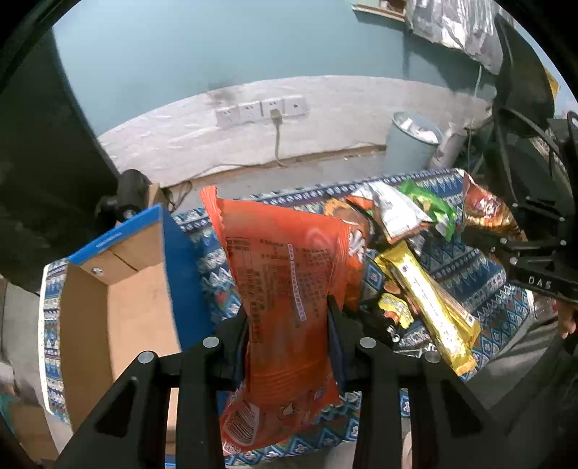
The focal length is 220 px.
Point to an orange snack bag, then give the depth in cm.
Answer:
[285, 274], 10.0 cm

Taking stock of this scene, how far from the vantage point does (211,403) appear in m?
0.051

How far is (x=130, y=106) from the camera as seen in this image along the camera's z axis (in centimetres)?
53.4

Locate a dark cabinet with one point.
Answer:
(39, 155)

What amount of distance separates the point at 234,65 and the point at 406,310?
0.819 m

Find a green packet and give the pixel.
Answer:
(430, 206)

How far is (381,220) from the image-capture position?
310 mm

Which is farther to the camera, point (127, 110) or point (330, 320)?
point (127, 110)

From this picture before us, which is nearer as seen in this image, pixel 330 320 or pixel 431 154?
pixel 330 320

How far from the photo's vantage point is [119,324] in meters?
0.288

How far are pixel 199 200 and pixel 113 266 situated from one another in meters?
0.656

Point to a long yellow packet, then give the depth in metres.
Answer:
[430,307], 0.244 metres

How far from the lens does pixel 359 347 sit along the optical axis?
0.241 feet

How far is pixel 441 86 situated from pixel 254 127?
3.124 feet

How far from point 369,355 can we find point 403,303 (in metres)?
0.238

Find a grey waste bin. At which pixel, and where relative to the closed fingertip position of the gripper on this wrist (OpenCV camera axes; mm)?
(412,144), offset (490, -421, 577)

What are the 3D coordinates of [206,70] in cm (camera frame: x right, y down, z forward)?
(-27.0, -57.8, 53.4)

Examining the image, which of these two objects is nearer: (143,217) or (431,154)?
(143,217)

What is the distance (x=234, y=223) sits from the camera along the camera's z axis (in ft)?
0.302

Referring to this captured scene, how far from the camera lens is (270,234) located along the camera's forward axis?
100mm

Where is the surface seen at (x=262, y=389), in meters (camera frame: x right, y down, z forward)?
(-0.012, 0.073, 0.093)

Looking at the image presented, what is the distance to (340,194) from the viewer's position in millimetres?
383
